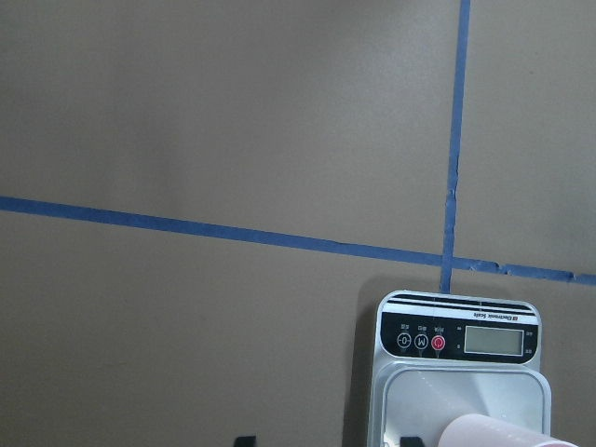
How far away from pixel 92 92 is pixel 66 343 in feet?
0.616

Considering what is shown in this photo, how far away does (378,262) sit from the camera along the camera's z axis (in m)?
0.365

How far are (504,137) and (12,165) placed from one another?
1.335 ft

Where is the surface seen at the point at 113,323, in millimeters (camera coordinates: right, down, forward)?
(-137, 72, 321)

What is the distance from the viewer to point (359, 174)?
1.206 ft

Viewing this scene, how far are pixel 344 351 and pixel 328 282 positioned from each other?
0.057m

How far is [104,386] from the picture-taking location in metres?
0.317

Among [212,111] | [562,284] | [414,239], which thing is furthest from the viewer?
[562,284]

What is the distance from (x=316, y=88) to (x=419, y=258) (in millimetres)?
170

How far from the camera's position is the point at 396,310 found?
34.3 cm

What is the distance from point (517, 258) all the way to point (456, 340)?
0.333 ft

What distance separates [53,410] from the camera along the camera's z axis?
0.309 m

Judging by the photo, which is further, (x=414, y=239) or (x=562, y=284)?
(x=562, y=284)

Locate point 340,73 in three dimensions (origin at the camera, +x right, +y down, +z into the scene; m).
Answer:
(0.036, -0.131, 0.371)

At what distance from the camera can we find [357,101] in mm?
372

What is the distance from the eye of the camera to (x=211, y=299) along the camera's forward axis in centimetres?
33.6

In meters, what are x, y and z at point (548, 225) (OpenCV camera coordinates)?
(0.231, 0.000, 0.399)

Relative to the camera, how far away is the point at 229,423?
0.332 metres

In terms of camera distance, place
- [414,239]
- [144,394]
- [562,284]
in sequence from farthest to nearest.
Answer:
[562,284] → [414,239] → [144,394]

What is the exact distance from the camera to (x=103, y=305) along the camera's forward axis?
32.1 centimetres

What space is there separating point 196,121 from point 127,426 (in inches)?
9.29

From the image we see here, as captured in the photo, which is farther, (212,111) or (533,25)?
(533,25)

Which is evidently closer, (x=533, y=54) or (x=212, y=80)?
(x=212, y=80)
